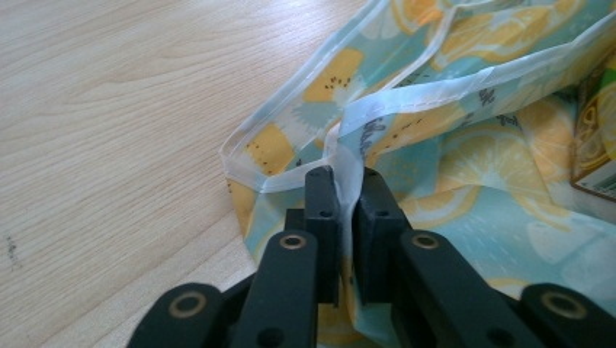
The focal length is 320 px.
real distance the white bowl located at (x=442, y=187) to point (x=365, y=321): No white bowl visible.
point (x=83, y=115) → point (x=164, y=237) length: 83 mm.
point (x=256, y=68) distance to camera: 168 mm.
